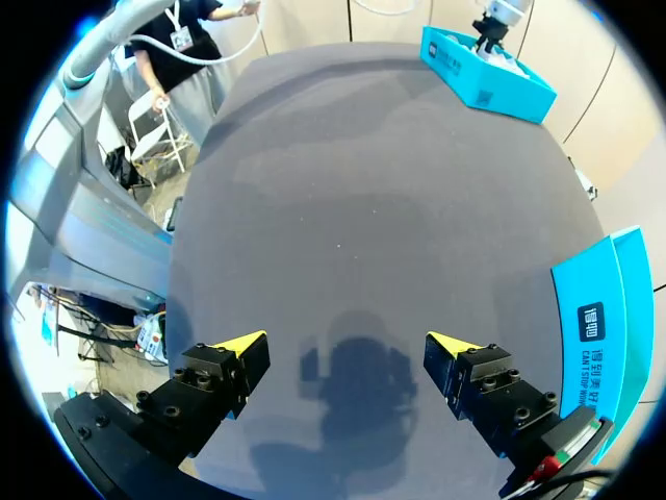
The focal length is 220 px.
### How far from the camera would you say pixel column 490, row 159 is? In millimeters, please.
323mm.

### Using depth, how far is pixel column 493, row 256 from pixel column 490, row 159? In millimeters, please.
203mm.

### how much deeper in the frame is pixel column 336, row 122 than pixel column 493, row 256
In millimeters, please.
103mm.

